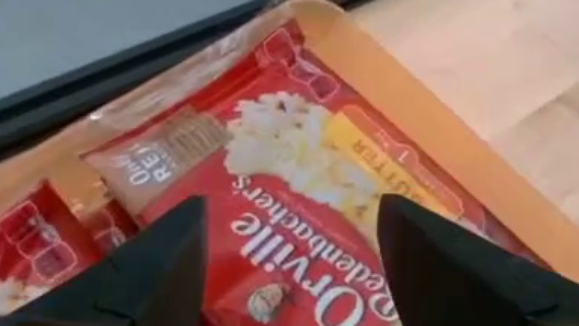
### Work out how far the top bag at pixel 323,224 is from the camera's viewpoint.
182mm.

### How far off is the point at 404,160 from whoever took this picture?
204mm.

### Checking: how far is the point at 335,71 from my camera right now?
219mm.

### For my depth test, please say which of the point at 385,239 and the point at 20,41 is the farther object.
The point at 20,41.

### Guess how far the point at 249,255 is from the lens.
172mm.

